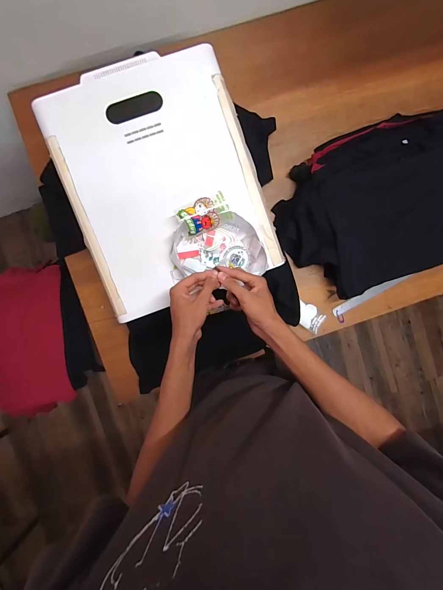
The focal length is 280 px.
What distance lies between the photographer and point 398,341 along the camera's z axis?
166.5 centimetres

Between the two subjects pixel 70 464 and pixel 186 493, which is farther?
pixel 70 464

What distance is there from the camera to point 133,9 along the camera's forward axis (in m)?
0.594

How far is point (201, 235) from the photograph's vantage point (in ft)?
1.998

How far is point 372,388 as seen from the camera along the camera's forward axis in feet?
5.577

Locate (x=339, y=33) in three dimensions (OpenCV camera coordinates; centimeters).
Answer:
(34.1, -75.7, 80.4)

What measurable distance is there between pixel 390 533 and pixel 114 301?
57.4 centimetres

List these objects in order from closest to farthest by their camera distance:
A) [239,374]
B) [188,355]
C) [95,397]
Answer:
[188,355]
[239,374]
[95,397]

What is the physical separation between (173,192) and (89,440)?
4.994 ft

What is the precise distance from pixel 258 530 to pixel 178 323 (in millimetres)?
296

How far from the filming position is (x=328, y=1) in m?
0.821

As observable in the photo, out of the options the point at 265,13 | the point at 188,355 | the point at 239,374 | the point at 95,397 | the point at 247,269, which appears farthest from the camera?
the point at 95,397

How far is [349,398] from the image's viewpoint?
0.428 metres

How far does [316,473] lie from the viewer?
261 millimetres

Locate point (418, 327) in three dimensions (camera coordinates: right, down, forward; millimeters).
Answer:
(1179, 194, 1665)

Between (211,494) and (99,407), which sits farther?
(99,407)

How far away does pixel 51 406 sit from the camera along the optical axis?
1150 mm

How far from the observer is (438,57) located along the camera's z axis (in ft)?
2.632

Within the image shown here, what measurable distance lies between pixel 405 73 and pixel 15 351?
150.8 centimetres

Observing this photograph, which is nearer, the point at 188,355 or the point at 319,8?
the point at 188,355

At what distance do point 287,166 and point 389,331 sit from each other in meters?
1.320

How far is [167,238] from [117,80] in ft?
1.139

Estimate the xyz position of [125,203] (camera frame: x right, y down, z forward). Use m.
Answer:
(-0.209, -0.198, 0.602)
